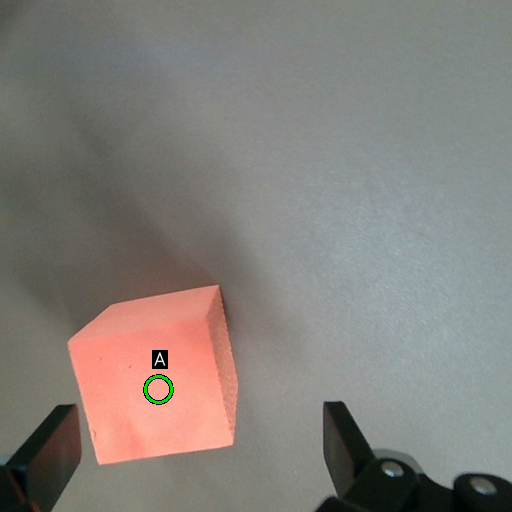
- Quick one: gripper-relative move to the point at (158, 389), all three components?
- Left: 1.9 cm; up: 0.3 cm; forward: 1.0 cm
